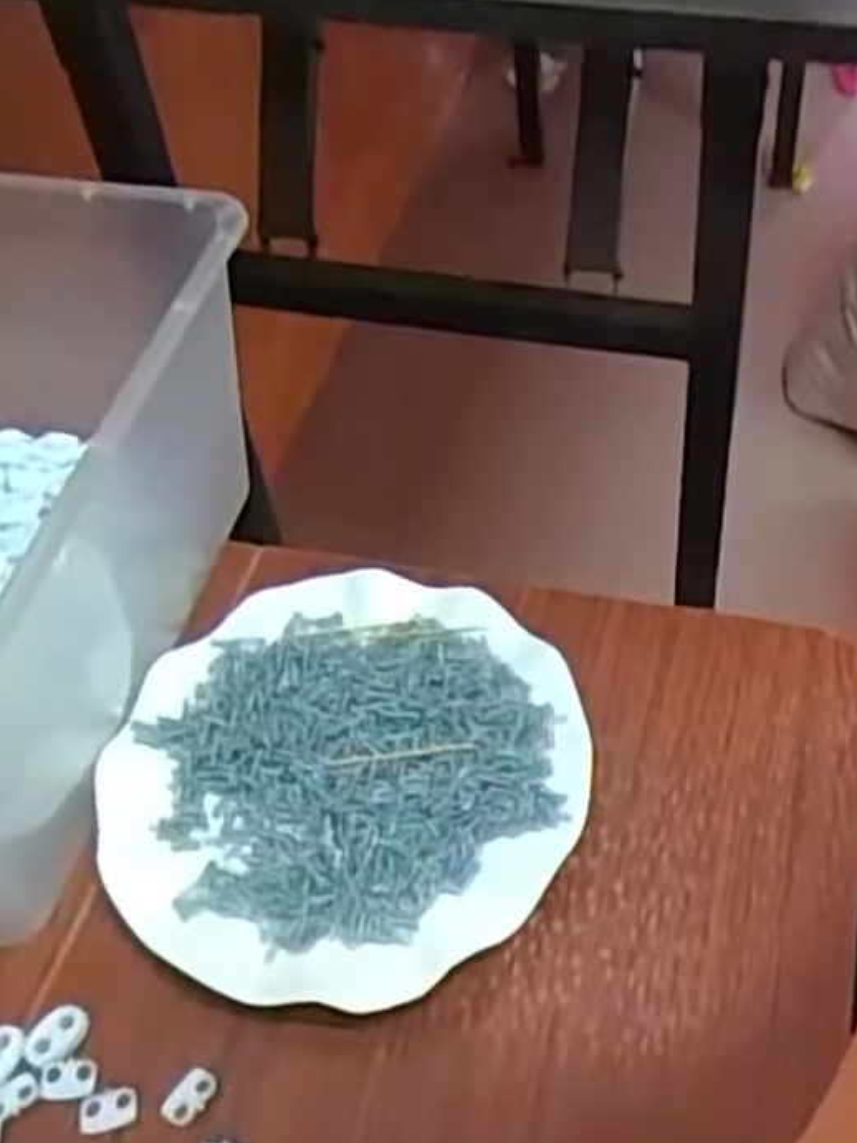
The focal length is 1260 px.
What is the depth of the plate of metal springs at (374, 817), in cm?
49.5
